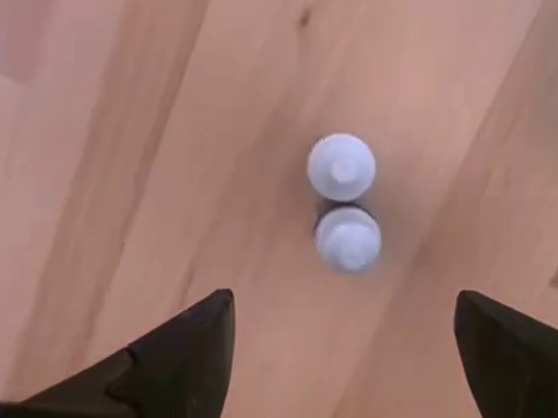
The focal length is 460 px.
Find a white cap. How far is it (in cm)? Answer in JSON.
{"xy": [343, 161], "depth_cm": 11.4}
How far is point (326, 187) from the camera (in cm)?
11.8
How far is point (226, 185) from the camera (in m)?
0.153
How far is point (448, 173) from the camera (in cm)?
14.9
